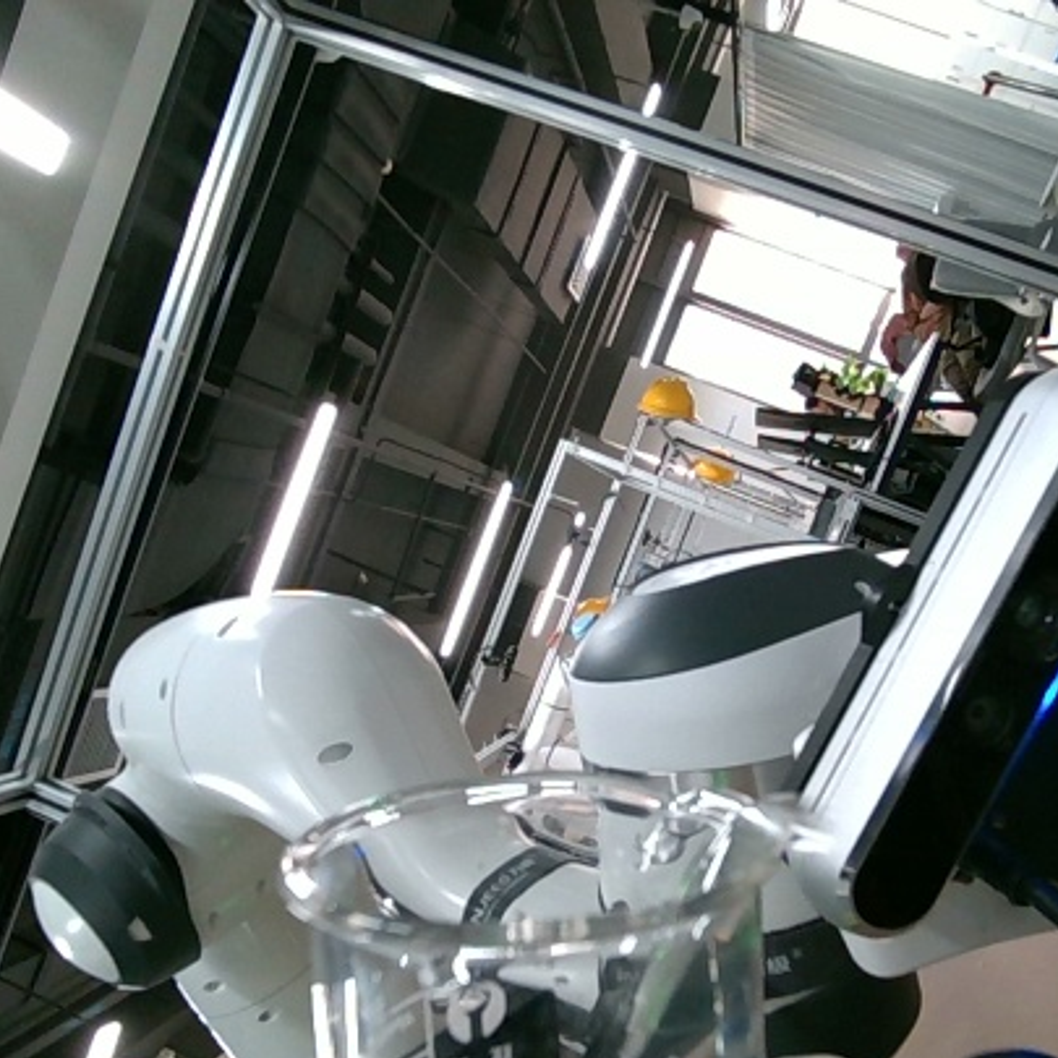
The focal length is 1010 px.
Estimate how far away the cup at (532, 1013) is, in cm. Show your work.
Actual size ~ 4.6 cm
Edge pixels: (317, 1013), (761, 1013)
Size in the image = 761 - 317 = 444 px
Distance from the camera = focal length * actual size / size in the image = 1010 * 4.6 / 444 = 10.5 cm
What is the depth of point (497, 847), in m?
0.132
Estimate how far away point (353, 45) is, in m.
1.333
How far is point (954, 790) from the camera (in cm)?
14.3
